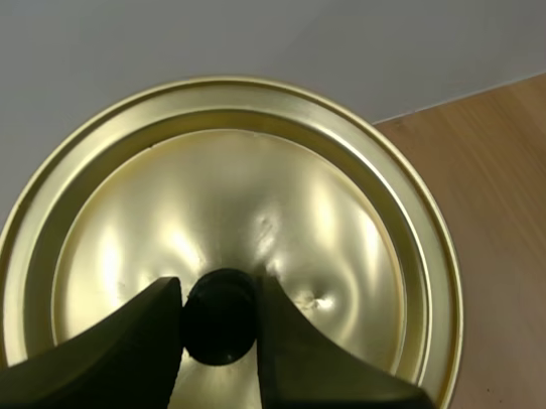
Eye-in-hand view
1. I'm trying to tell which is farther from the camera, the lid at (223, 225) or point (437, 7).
Point (437, 7)
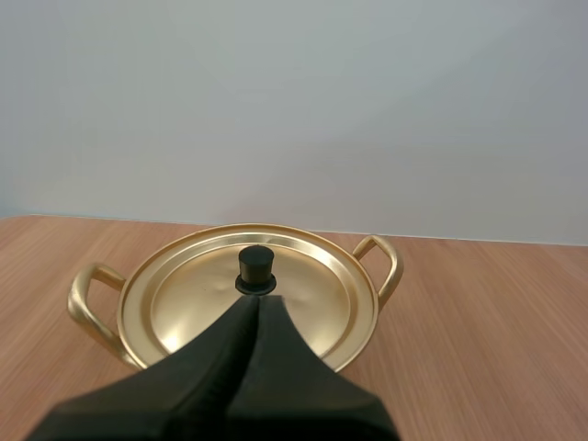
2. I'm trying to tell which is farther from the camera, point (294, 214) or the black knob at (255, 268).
Point (294, 214)
